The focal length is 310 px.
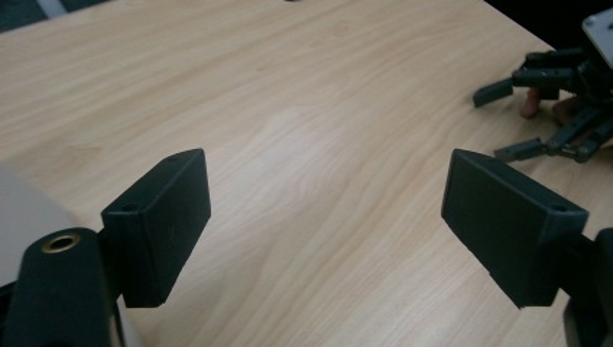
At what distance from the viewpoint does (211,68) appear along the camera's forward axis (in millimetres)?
337

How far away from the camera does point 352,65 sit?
371 millimetres

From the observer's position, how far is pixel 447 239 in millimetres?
280

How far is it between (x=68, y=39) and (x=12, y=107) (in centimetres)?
9.5

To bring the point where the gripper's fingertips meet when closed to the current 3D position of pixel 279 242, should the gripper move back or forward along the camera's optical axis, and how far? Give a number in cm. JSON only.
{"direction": "forward", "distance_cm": 14.6}

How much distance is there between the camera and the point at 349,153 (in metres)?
0.309

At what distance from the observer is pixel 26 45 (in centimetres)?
31.7

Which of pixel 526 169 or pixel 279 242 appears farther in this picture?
pixel 526 169

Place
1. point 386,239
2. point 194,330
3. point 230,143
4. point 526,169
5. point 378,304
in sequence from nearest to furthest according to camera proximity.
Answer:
point 194,330 → point 378,304 → point 386,239 → point 230,143 → point 526,169

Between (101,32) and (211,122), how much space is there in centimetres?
17.1

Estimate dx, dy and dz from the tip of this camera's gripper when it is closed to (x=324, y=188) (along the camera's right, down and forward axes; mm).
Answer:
(6, 12, 176)

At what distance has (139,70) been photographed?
0.322 meters

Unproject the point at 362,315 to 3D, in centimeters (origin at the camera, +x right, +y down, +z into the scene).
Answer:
(4.2, 10.9, 24.0)

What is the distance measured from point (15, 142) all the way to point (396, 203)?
1.109 feet

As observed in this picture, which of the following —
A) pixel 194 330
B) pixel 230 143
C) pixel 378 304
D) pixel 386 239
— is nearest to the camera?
pixel 194 330

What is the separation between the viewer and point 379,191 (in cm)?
29.4

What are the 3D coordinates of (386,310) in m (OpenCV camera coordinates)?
(0.062, 0.107, 0.244)

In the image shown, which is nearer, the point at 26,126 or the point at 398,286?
the point at 398,286

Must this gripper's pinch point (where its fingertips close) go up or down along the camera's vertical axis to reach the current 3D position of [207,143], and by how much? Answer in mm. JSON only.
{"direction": "up", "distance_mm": 30}

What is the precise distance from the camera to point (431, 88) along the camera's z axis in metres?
0.372

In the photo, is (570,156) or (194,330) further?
(570,156)

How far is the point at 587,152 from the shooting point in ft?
0.893

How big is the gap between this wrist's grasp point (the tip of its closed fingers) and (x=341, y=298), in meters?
0.164

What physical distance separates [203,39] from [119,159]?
0.170m

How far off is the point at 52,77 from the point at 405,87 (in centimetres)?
36.9

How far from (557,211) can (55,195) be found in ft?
1.030

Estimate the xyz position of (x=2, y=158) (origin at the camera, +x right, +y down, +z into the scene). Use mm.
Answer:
(-252, -13, 258)
